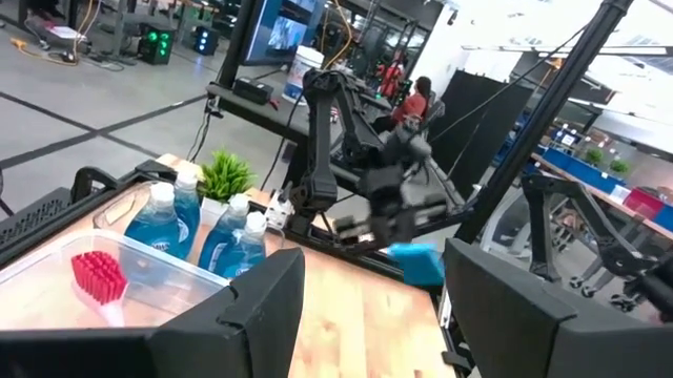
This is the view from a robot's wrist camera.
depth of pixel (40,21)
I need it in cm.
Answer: I'd estimate 350.9cm.
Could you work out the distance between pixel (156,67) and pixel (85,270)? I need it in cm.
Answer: Looks like 488.3cm.
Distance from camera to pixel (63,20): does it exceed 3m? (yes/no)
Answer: yes
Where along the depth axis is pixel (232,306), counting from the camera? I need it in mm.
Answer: Around 66mm.
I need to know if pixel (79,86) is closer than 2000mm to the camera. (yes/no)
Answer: no
